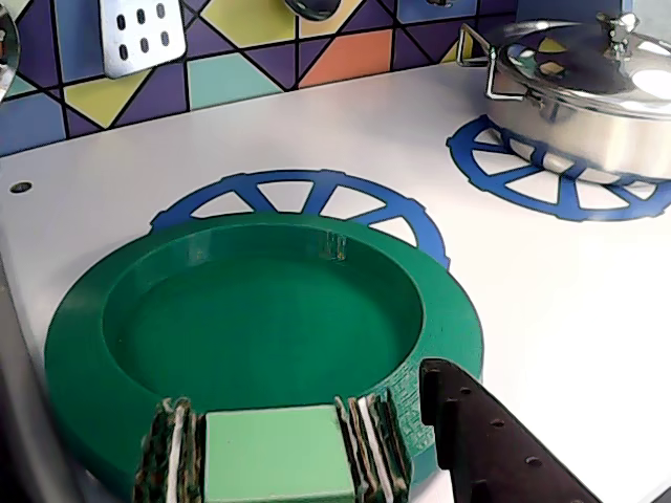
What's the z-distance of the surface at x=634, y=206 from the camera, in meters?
About 0.25 meters.
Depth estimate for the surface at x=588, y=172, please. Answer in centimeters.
About 26 centimeters.
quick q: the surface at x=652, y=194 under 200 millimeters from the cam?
No.
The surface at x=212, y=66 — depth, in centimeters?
About 31 centimeters.
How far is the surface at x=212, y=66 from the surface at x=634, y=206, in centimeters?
About 20 centimeters.
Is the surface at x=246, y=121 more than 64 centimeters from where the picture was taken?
No.
